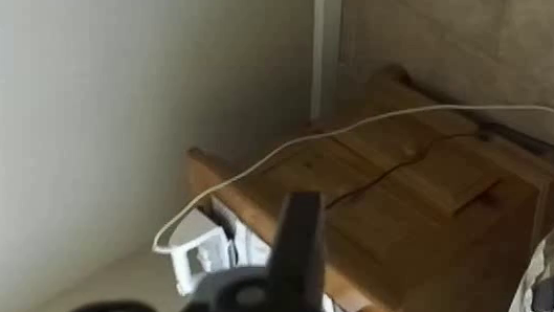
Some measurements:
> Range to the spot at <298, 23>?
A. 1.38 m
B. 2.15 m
B.
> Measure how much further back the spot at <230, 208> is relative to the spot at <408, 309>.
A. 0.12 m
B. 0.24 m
B.
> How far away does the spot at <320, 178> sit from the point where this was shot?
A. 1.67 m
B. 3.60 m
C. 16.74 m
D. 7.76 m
A.
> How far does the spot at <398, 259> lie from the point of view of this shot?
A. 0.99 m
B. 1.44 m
B.
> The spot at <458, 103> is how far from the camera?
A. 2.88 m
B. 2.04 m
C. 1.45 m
B.
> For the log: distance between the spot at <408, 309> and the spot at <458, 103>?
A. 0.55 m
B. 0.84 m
B.
